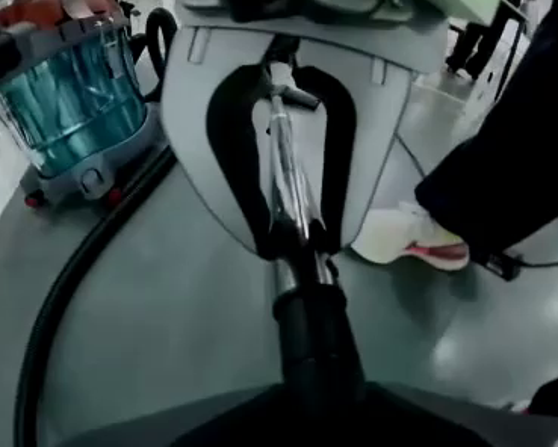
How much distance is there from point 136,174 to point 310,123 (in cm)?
49.4

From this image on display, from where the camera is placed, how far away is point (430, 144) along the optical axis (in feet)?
2.234

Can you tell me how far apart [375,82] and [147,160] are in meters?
0.607

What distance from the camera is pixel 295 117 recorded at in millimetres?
715

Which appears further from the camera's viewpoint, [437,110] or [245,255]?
[437,110]

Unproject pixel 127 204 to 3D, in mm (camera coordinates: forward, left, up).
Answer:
(466, 321, 50)

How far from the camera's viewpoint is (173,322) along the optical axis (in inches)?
12.17

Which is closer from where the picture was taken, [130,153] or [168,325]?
[168,325]

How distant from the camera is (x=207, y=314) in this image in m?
0.318

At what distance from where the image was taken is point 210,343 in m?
0.290

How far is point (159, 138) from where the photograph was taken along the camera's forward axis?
61.1cm

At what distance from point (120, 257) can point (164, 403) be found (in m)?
0.264

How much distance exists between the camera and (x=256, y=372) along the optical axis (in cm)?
26.3

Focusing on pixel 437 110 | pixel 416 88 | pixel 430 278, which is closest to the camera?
pixel 430 278

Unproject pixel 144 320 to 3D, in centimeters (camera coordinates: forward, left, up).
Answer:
(30.9, 20.9, -13.7)

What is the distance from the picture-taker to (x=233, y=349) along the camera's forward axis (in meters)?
0.284

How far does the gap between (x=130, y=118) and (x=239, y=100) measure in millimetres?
522

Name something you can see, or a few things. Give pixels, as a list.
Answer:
- canister (74,89)
